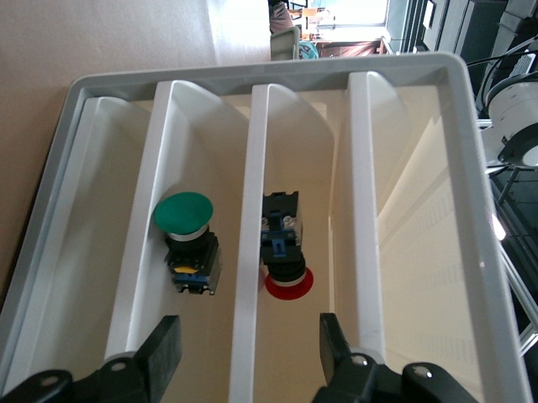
Q: Still short of the green-capped button after the jaws advance 0.14 m straight ahead? Answer yes or no.
A: No
Q: Relative to the gripper's current aim, how far over and up or down is the green-capped button?
A: 0.048 m to the left and 0.053 m up, roughly.
